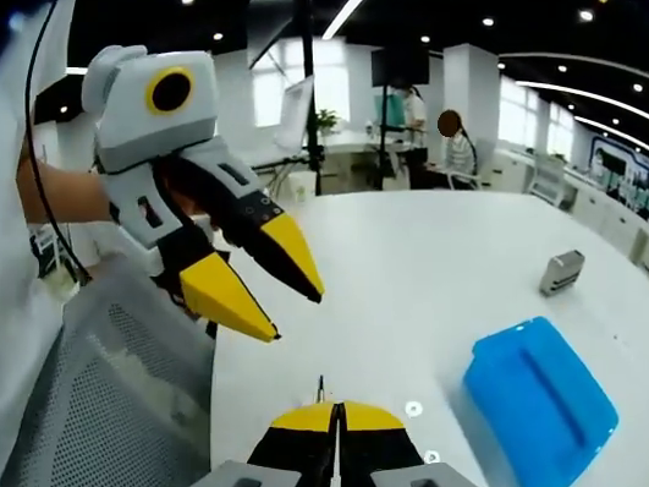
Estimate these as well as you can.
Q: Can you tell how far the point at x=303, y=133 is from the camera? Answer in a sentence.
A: In camera coordinates, the point at x=303, y=133 has a depth of 67.5 centimeters.
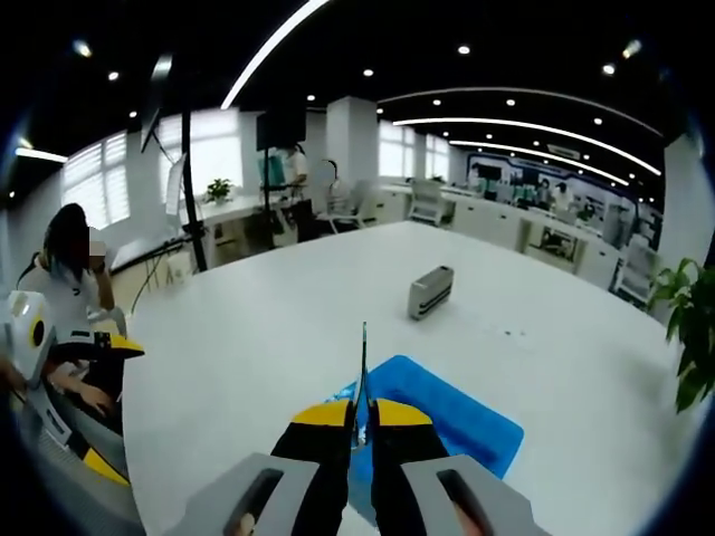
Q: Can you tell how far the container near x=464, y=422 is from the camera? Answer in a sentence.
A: In camera coordinates, the container near x=464, y=422 has a depth of 19.8 centimeters.
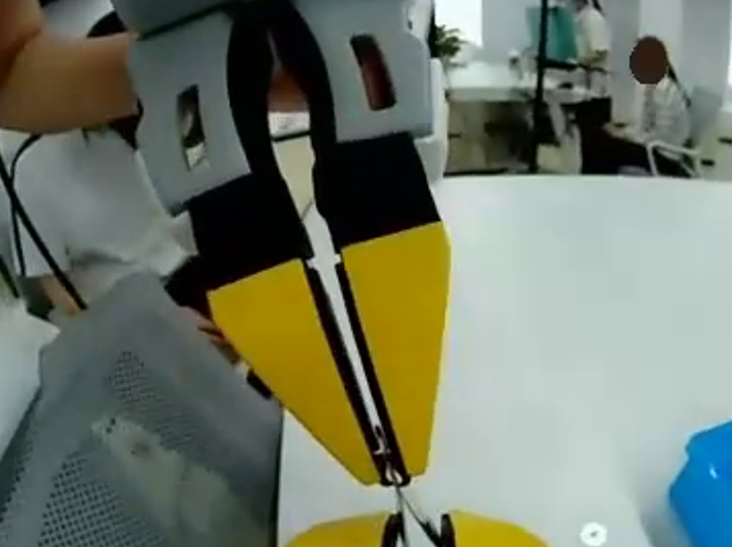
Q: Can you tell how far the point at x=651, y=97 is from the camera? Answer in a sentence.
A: In camera coordinates, the point at x=651, y=97 has a depth of 168.8 centimeters.
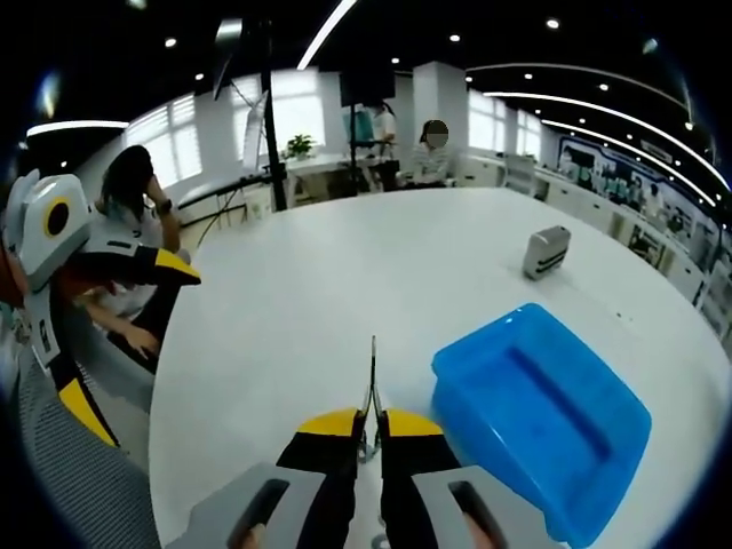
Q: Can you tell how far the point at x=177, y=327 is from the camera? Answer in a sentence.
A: In camera coordinates, the point at x=177, y=327 has a depth of 23.9 centimeters.
